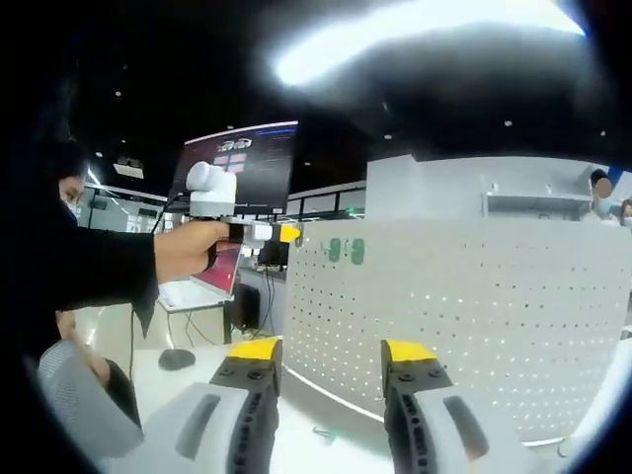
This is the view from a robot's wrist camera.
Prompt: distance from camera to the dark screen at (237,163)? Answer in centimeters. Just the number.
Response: 67.7

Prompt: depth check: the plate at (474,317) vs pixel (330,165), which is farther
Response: pixel (330,165)

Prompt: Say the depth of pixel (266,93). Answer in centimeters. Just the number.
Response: 190.6

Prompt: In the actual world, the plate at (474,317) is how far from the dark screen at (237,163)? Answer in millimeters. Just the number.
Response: 805

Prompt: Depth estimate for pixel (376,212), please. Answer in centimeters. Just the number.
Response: 304.4

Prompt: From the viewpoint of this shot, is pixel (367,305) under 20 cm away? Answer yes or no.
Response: no

